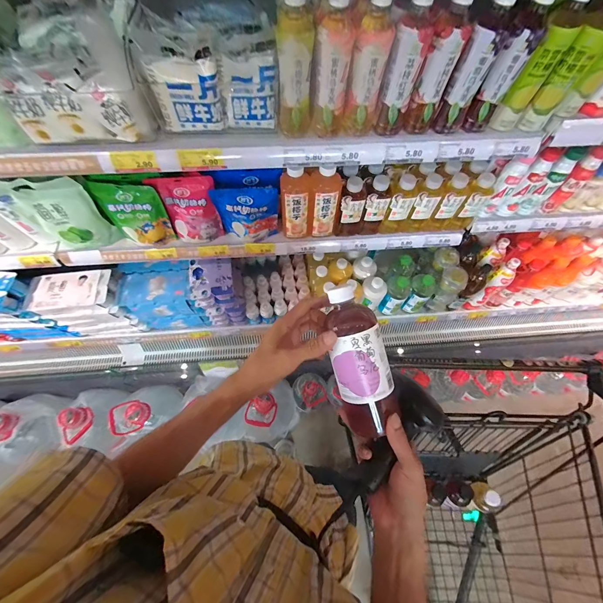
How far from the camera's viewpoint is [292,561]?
1.098 feet

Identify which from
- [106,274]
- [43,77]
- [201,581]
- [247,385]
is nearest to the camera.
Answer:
[201,581]

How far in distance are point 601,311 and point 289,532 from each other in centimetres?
153.5

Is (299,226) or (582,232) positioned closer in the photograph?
(299,226)

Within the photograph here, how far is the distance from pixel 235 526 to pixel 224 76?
2.228 feet

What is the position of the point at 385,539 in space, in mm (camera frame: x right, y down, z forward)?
(94, 266, 320)

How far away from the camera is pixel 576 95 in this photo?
54.8cm

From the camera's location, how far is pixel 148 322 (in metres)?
1.070

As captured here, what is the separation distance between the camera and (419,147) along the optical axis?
59.8cm

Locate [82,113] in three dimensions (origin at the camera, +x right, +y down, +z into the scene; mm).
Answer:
(-372, -320, 485)

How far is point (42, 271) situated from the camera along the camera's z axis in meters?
0.827

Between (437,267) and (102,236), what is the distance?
1.068 metres

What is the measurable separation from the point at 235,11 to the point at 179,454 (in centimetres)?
77.8

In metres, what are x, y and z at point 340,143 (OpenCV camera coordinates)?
(0.080, -0.324, 0.588)

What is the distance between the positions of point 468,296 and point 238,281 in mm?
860

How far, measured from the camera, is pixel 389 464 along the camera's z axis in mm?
337

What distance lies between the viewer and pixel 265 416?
3.375 ft

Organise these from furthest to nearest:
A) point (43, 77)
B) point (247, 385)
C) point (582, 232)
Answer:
1. point (582, 232)
2. point (43, 77)
3. point (247, 385)

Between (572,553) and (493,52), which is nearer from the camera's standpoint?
(493,52)

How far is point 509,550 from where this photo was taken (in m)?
0.788

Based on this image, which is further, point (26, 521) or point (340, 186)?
point (340, 186)

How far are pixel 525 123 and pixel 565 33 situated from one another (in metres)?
0.147

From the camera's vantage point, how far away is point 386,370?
1.110 feet
